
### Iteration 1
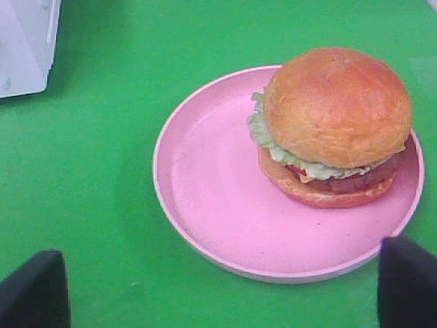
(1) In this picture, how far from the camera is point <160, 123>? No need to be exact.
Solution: 49cm
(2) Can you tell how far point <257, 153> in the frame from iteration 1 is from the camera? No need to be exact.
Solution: 47cm
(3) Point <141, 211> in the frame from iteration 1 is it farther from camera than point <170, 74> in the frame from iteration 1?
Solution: no

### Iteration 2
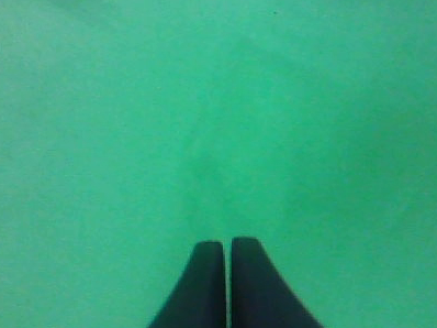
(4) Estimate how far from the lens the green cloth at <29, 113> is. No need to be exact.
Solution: 22cm
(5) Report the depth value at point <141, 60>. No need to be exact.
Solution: 22cm
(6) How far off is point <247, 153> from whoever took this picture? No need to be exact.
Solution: 22cm

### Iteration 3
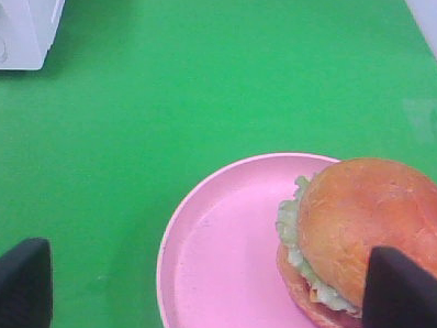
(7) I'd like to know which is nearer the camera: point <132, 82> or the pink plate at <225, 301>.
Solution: the pink plate at <225, 301>
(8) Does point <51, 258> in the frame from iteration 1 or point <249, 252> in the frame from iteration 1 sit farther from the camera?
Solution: point <249, 252> in the frame from iteration 1
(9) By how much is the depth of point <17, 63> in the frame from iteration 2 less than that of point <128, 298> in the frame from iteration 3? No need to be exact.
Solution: 16cm
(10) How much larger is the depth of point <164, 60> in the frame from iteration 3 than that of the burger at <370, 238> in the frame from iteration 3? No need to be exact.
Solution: 22cm
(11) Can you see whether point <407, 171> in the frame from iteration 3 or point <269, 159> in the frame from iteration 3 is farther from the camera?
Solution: point <269, 159> in the frame from iteration 3
